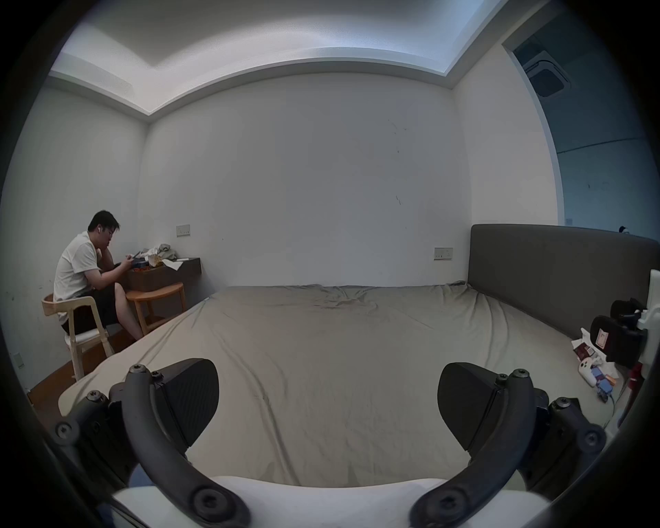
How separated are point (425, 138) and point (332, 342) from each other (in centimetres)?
160.0

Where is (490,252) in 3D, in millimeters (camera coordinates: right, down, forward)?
(1124, -85, 1081)

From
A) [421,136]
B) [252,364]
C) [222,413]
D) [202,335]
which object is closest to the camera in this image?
[222,413]

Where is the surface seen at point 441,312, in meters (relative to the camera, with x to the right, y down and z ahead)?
(0.590, 0.255, 0.914)

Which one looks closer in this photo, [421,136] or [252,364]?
[252,364]

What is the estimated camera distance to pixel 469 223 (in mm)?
1332

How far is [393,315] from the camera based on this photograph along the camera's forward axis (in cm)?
93.9

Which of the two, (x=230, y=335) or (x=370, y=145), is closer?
(x=230, y=335)

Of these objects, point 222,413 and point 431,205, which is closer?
point 222,413

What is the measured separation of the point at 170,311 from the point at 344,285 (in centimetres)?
129.6

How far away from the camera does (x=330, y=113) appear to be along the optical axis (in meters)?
1.222

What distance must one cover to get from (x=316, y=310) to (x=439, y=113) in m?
1.868

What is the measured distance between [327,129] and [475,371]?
1.598 metres

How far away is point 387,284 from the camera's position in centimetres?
143.5

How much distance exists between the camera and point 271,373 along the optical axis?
52.2 cm

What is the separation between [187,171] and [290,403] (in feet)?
6.155

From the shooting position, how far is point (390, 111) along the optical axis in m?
1.207

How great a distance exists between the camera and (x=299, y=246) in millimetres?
1400

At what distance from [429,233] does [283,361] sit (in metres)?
1.320

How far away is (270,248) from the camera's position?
4.613 ft

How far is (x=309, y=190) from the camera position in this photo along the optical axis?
4.367ft

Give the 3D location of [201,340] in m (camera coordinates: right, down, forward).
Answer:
(-0.531, 0.312, 0.659)

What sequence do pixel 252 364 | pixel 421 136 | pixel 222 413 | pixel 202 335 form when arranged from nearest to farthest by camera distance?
pixel 222 413, pixel 252 364, pixel 202 335, pixel 421 136
